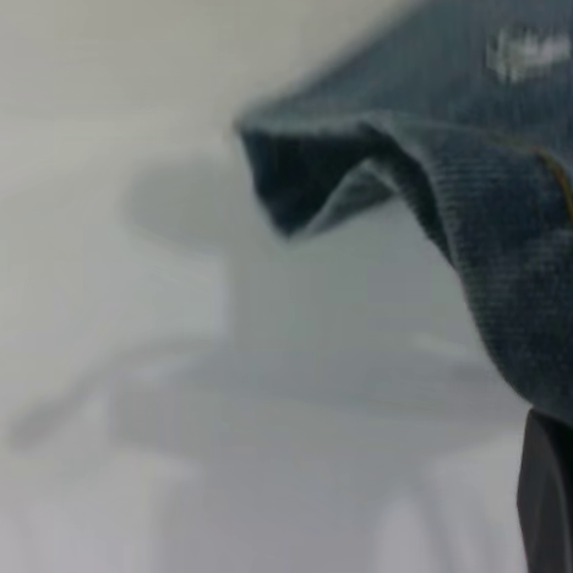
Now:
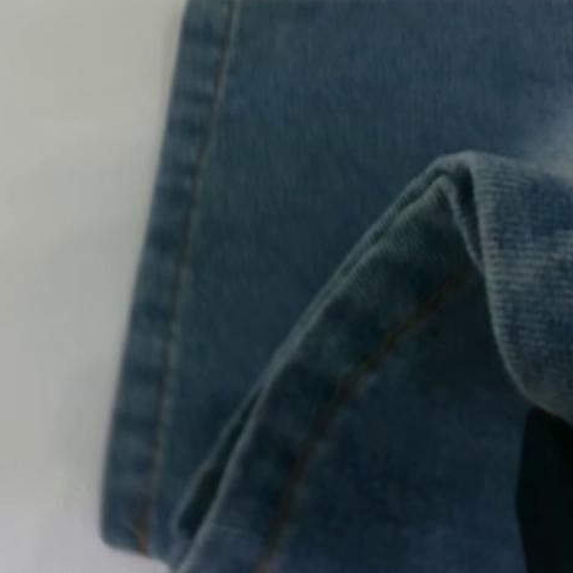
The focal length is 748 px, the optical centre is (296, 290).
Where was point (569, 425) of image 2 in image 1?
on the gripper
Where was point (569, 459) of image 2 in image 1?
on the gripper
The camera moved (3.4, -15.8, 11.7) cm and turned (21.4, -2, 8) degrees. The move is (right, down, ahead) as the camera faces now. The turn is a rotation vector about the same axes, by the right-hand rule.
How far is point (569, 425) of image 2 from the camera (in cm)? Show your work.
Match in image 1: it moves with the camera, so can't triangulate
Depth by eye ≈ 11.8 cm
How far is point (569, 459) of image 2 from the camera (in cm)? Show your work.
Match in image 1: it moves with the camera, so can't triangulate
Depth by eye ≈ 10.7 cm
